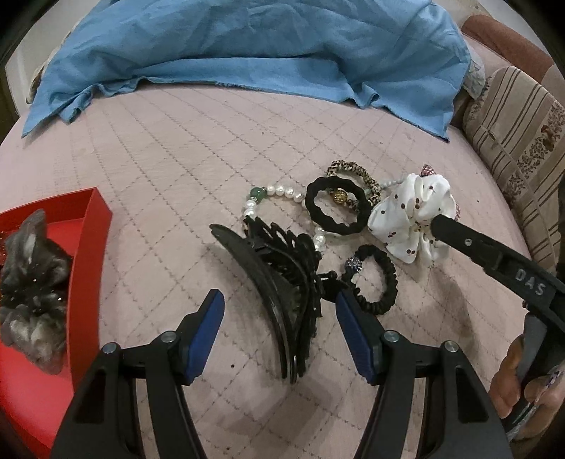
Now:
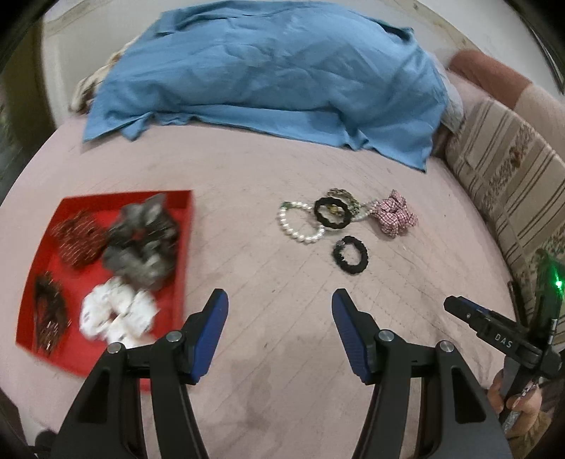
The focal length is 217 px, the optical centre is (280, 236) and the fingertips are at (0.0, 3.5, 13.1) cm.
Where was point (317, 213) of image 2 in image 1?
[313, 205]
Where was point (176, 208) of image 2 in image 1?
[74, 220]
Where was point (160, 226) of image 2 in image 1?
[44, 267]
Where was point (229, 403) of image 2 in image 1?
out of view
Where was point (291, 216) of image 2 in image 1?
[267, 213]
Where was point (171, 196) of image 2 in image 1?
[70, 202]
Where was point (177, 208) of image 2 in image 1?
[75, 219]
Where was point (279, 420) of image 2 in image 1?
out of view
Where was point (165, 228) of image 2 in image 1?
[51, 268]
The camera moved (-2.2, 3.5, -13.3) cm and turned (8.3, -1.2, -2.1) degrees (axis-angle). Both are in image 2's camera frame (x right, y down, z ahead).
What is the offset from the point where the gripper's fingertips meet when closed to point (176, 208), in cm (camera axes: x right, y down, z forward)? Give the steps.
In image 1: (74, 220)
Lens distortion: too large to triangulate
Depth ≈ 27.2 cm
Right of the camera ≈ -14.4 cm
Down from the camera ≈ -3.9 cm
Offset = (right, down, depth) − fingertips = (-14.4, -3.9, 27.2) − (0.0, 3.5, 13.1) = (-14.4, -7.4, 14.1) cm
Would closing now pinch that exact spot? no
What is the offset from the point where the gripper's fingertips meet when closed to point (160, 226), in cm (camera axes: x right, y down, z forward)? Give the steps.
In image 1: (44, 267)
Lens distortion: too large to triangulate
Depth ≈ 20.7 cm
Right of the camera ≈ -12.9 cm
Down from the camera ≈ -1.0 cm
Offset = (right, down, depth) − fingertips = (-12.9, -1.0, 20.7) − (0.0, 3.5, 13.1) = (-12.9, -4.5, 7.6) cm
Would closing now pinch that exact spot? no
